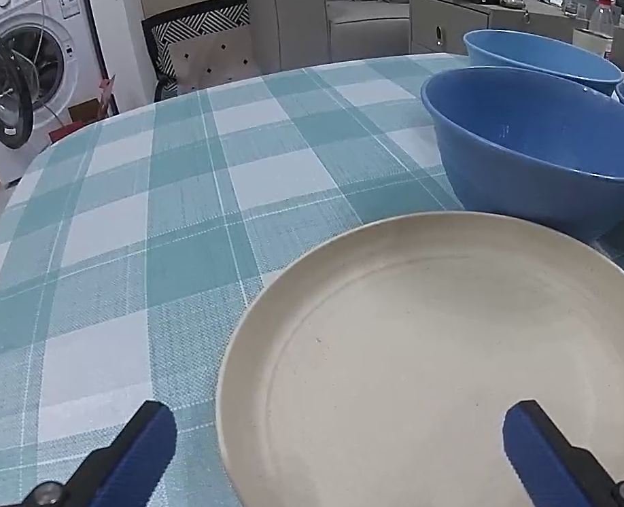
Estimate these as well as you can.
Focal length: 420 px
Input: What's farther from the viewpoint: the spot at pixel (x=330, y=478) or the spot at pixel (x=57, y=223)?
Output: Between the spot at pixel (x=57, y=223) and the spot at pixel (x=330, y=478), the one that lies farther from the camera is the spot at pixel (x=57, y=223).
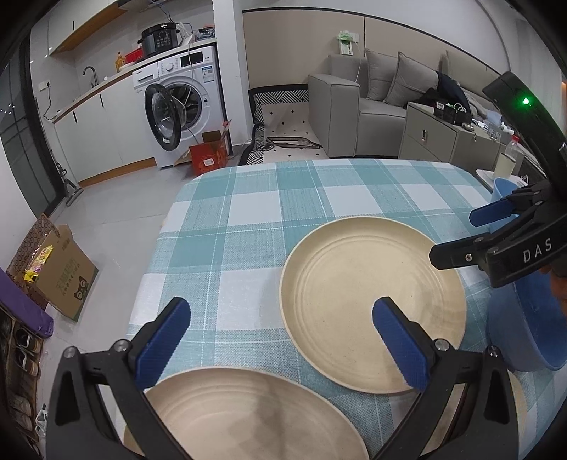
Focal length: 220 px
Input: What's farther from the viewpoint: the spot at pixel (x=99, y=183) or the spot at pixel (x=414, y=225)?
Output: Between the spot at pixel (x=414, y=225) and the spot at pixel (x=99, y=183), the one that lies farther from the camera is the spot at pixel (x=99, y=183).
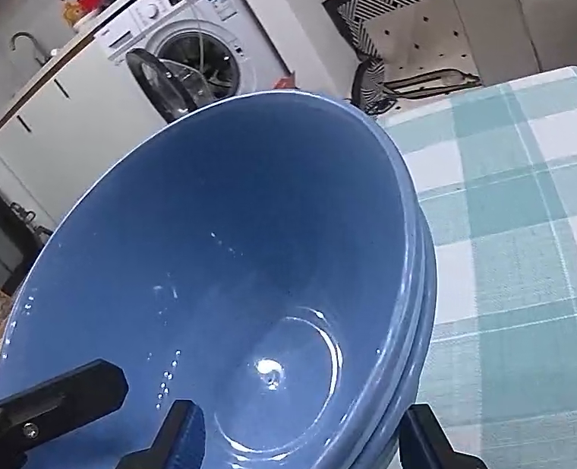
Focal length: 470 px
Input: What's farther from the viewpoint: the spot at pixel (x=536, y=404) or the spot at pixel (x=0, y=274)?
Output: Between the spot at pixel (x=0, y=274) and the spot at pixel (x=536, y=404), the one that lies farther from the camera is the spot at pixel (x=0, y=274).
